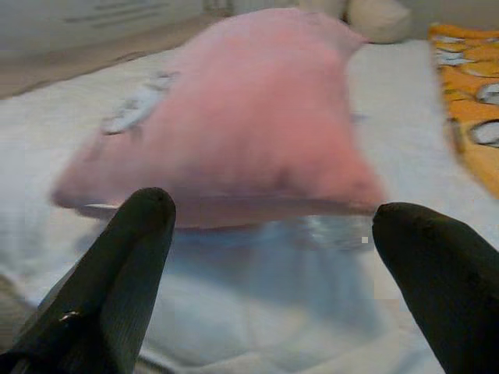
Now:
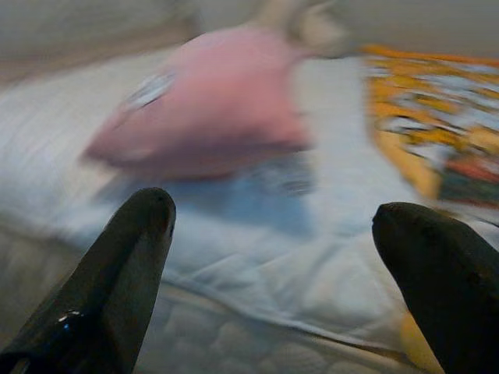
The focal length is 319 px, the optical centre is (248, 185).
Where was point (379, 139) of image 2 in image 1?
[467, 156]
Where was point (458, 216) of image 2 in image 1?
out of view
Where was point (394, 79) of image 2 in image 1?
[474, 67]
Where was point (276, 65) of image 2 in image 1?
[325, 62]
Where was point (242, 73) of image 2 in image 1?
[270, 78]
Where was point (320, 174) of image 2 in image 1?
hidden
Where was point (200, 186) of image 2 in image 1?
[214, 233]
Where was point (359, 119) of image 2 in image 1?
[432, 125]
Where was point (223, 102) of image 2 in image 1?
[238, 128]
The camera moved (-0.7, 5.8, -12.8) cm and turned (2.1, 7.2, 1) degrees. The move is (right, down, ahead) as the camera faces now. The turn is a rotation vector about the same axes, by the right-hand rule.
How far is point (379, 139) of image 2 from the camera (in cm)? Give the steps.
Match in image 1: (467, 156)
Lens distortion: small
With the camera's turn undone = (467, 156) rotated by (-2.1, -7.2, -1) degrees = (412, 166)
Parallax in x = 412 − 379 = 33 px
Pixels from centre = 412 − 248 = 164 px
Depth = (focal length × move right − pixels from centre × move ahead) ÷ parallax = (319 × (-0.7) − 164 × (-12.8)) ÷ 33 = (-223.3 − (-2099.2)) ÷ 33 = 1875.9 ÷ 33 = 56.8 cm
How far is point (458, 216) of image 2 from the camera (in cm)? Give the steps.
Match in image 1: out of view, so can't triangulate
Estimated depth ≈ 34.9 cm
